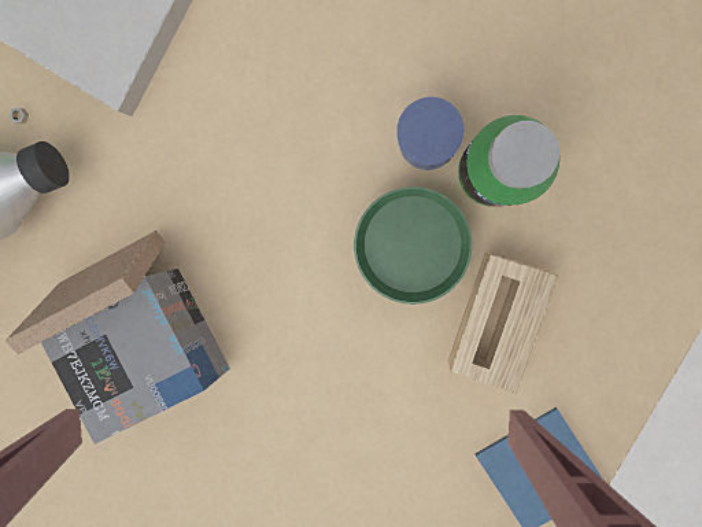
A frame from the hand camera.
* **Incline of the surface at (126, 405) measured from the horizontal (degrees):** 0
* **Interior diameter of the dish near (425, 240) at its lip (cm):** 6.9
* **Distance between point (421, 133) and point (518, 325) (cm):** 12.7
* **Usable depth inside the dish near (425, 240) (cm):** 1.5
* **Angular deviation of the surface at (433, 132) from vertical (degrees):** 90
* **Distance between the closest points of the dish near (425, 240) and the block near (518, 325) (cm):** 0.9
